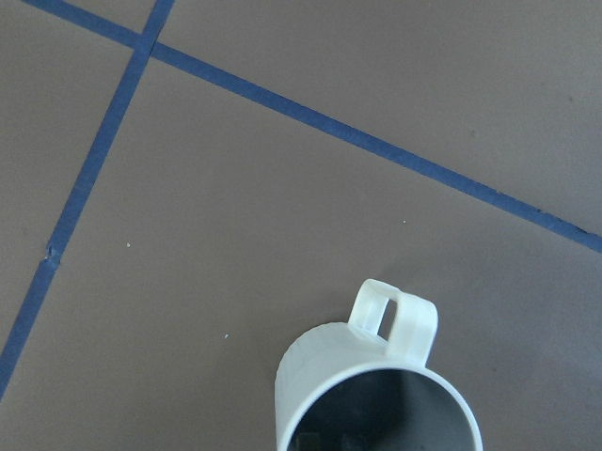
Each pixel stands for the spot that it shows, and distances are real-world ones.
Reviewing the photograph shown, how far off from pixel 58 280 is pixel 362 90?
213 millimetres

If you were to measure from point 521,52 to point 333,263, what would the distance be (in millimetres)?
183

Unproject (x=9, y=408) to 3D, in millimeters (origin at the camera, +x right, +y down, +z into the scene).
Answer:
(-166, 103, 248)

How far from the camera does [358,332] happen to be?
237mm

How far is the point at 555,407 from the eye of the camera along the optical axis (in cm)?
28.0

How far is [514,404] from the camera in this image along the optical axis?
27.7 cm

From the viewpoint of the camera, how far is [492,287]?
277 millimetres

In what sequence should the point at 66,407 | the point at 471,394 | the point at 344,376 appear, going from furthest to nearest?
the point at 471,394 → the point at 66,407 → the point at 344,376

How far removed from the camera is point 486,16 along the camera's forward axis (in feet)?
0.917

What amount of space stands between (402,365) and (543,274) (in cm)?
14.7

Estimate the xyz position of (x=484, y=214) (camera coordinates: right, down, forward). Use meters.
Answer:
(0.116, -0.008, 0.278)

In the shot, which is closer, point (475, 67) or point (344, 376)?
point (344, 376)

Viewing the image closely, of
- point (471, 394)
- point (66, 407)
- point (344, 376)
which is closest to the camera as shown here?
point (344, 376)

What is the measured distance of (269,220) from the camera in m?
0.264

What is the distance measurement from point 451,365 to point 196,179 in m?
0.194

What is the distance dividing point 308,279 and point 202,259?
0.065 m

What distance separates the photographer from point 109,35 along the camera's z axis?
0.842 ft

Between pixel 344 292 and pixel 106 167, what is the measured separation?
159 millimetres

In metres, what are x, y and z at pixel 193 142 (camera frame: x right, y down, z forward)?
(-0.064, -0.051, 0.261)

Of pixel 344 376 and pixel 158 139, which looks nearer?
pixel 344 376

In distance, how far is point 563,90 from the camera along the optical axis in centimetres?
28.4

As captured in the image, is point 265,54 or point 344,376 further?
point 265,54

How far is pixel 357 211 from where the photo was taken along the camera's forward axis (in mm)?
270
